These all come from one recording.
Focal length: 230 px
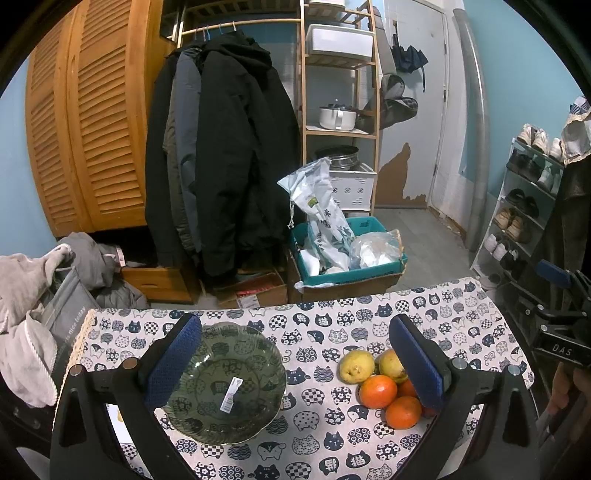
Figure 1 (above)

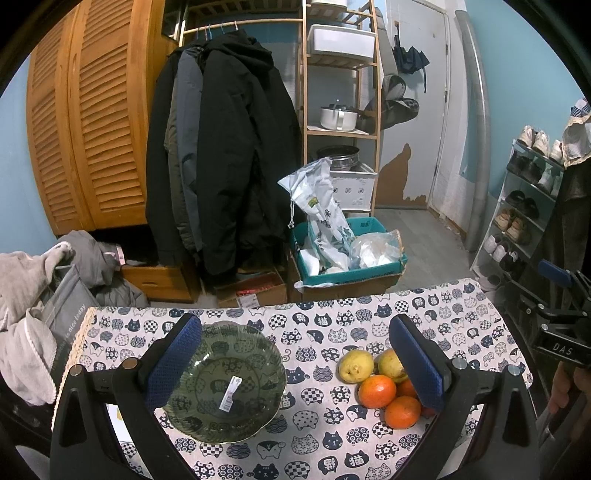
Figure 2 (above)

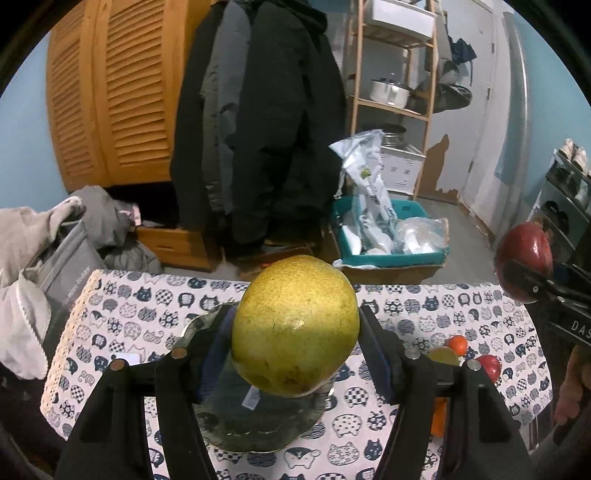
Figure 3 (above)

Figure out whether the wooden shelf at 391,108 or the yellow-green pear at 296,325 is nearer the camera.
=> The yellow-green pear, by the look of it.
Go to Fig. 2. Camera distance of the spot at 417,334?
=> Looks like 8.5 cm.
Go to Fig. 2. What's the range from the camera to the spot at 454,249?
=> Estimated at 134.6 cm.
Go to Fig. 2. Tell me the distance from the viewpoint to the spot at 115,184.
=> I'd say 59.6 cm.
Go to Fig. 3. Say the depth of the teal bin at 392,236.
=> 61.9 cm or so.
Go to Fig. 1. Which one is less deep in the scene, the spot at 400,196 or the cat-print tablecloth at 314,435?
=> Should be the cat-print tablecloth at 314,435.
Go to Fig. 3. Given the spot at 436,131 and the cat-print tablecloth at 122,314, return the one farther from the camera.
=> The spot at 436,131 lies farther out.
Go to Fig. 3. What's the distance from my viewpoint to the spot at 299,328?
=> The camera is 8.2 cm from the spot at 299,328.
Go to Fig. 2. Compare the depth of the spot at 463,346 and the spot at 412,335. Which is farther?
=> The spot at 463,346 is the farther one.
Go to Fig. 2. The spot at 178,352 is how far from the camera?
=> 8.5 cm from the camera.
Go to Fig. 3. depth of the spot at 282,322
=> The depth is 8.3 cm.
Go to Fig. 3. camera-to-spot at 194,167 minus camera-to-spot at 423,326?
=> That's about 14.9 cm.
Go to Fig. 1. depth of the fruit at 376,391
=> The fruit at 376,391 sits about 29.9 cm away.
